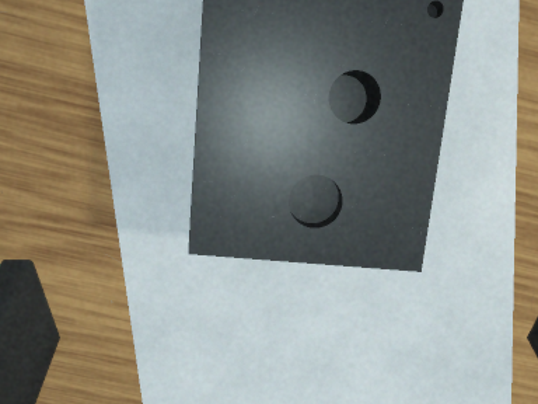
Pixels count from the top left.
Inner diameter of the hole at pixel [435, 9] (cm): 1
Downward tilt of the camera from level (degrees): 80
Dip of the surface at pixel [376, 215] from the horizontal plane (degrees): 0
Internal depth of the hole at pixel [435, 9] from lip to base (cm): 1
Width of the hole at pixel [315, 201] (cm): 4
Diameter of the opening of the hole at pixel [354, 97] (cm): 3
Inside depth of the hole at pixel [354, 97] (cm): 4
